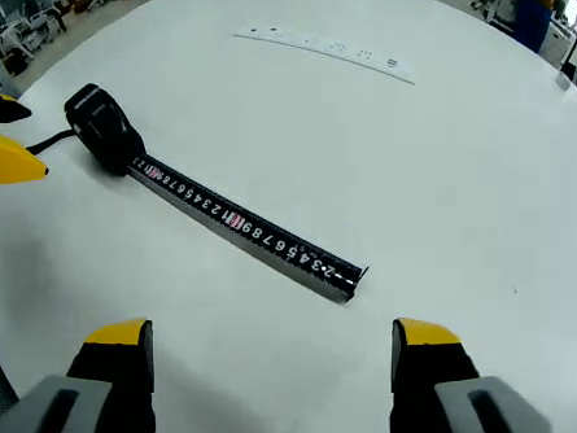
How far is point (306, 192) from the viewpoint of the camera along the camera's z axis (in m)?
0.236

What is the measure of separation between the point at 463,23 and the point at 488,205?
60.6cm

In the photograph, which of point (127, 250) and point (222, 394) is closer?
point (222, 394)

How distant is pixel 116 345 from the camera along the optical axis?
0.069 m

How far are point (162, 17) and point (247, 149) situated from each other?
0.491 m

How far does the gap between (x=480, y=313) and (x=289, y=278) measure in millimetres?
170

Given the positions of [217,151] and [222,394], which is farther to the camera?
[217,151]

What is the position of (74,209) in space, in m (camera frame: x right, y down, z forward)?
(-0.224, -0.003, 0.225)

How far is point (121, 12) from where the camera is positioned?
92.42 inches

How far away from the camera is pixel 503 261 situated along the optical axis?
0.204 meters

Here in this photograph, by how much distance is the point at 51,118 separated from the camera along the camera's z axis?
30.1cm

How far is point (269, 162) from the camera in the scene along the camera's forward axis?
9.85 inches

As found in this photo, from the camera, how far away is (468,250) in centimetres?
21.0

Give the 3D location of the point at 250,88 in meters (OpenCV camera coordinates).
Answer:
(-0.044, -0.153, 0.303)

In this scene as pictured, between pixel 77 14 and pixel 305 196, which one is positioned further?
pixel 77 14

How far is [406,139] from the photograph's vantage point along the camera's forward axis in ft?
0.877

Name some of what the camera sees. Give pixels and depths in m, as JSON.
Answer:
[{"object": "blade", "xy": [250, 226], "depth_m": 0.209}]

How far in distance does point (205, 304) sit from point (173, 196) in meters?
0.096
